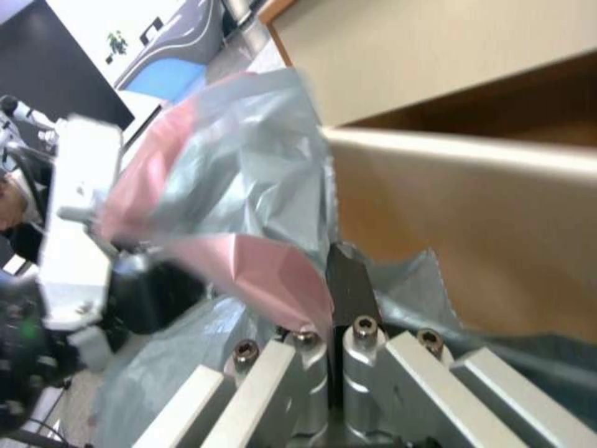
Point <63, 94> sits 4.46 m from the camera.
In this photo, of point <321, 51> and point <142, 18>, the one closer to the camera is point <321, 51>.
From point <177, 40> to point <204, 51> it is 0.41 m.
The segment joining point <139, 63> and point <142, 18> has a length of 0.52 m.
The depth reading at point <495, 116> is 0.60 m.
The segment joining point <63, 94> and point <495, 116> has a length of 5.63 m.
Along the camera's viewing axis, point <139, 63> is 4.75 m out.
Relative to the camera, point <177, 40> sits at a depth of 4.75 m.
